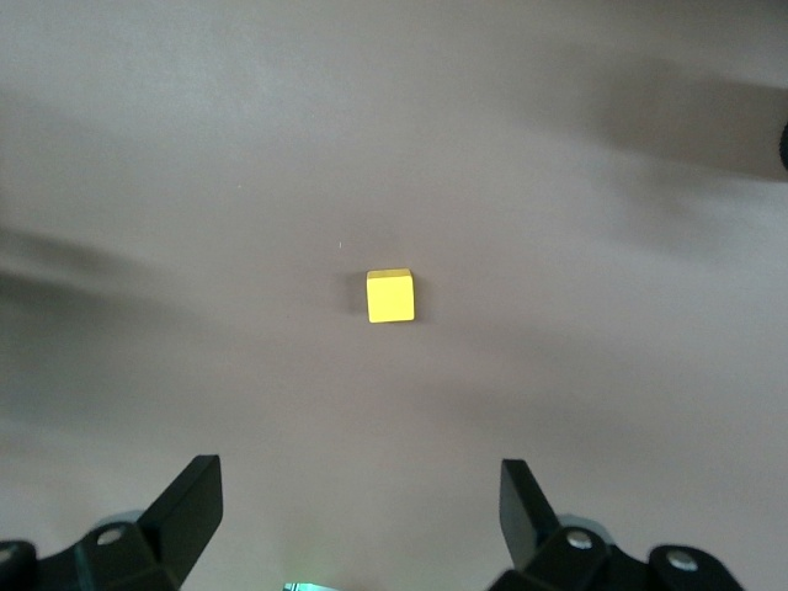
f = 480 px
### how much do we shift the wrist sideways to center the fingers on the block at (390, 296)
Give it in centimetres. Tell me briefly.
Just about 0.7 cm right.

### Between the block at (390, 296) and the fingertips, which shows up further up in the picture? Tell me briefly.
The block at (390, 296) is further up in the picture.

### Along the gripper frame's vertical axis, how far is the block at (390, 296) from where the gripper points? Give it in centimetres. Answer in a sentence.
I'd say 2.0 cm up.

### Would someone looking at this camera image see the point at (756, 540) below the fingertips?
Yes.

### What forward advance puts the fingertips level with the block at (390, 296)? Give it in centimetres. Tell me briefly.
Around 36.0 cm forward.

